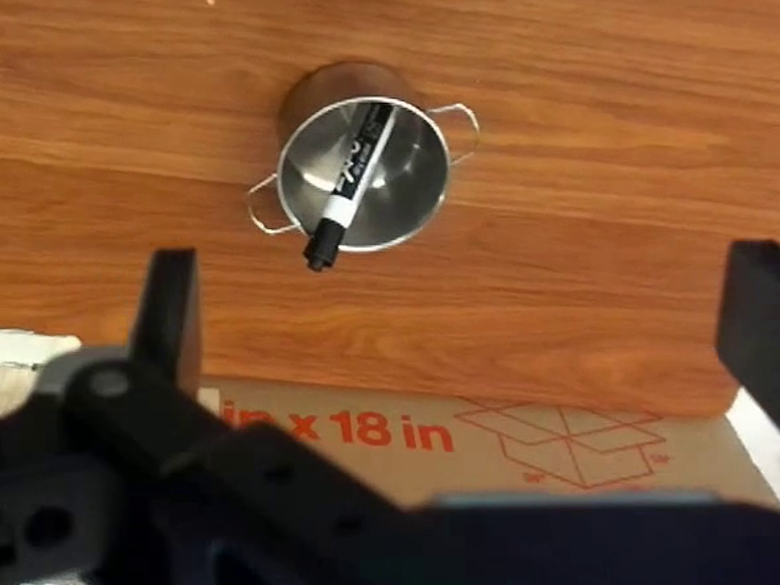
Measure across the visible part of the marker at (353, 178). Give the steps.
True span ≈ 10.8 cm
Endpoints: (314, 270), (387, 102)
Span in the image = √((387 - 314)² + (270 - 102)²) = 183 px
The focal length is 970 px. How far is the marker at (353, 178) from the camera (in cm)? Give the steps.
Depth = focal length × true span / span in the image = 970 × 10.8 / 183 = 57.2 cm
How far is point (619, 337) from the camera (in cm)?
66.7
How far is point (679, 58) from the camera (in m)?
0.581
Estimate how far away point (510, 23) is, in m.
0.569
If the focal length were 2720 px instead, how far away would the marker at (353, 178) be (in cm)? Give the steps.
Depth = focal length × true span / span in the image = 2720 × 10.8 / 183 = 160.5 cm
